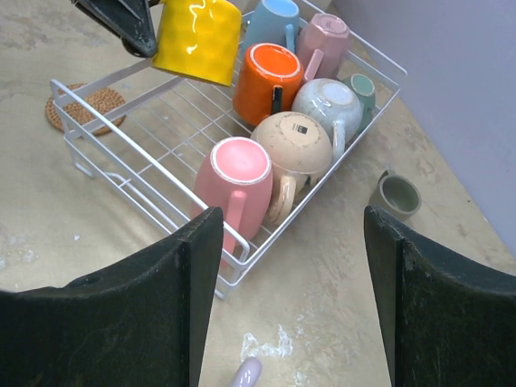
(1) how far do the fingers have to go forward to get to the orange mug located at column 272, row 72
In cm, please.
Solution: Roughly 30.8 cm
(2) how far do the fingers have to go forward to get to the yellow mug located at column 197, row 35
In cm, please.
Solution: Roughly 25.3 cm
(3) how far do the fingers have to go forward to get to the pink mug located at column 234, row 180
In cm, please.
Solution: Roughly 11.4 cm
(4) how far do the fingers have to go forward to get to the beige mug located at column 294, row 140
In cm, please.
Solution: Roughly 19.2 cm
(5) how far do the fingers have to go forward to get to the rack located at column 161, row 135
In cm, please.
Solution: Roughly 28.1 cm
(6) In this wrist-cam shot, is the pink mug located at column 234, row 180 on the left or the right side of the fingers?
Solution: Left
